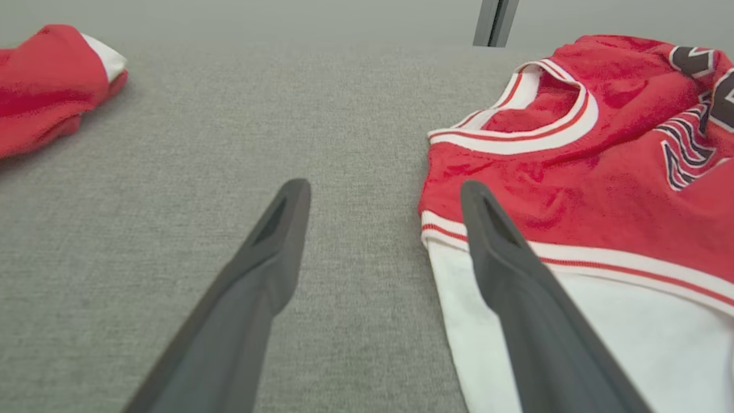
[request] I'd like the distance from the camera to the spot at <685, 89>. Roughly is fine. Don't use digits.
[reply] two hundred thirty-eight millimetres
[request] How far is the spot at <60, 101> from where the picture was taken? Roughly is fine. Don't use digits.
[reply] two hundred forty millimetres
[request] The spot at <249, 17> and the spot at <208, 79>: which is further from the camera?
[reply] the spot at <249, 17>
[request] i need the depth for the spot at <401, 282>
Roughly is fine. Don't use digits.
[reply] one hundred eighty-two millimetres
[request] How far does the spot at <186, 80> lie from the point of view of this shot? Roughly is fine. Don't use digits.
[reply] three hundred seven millimetres
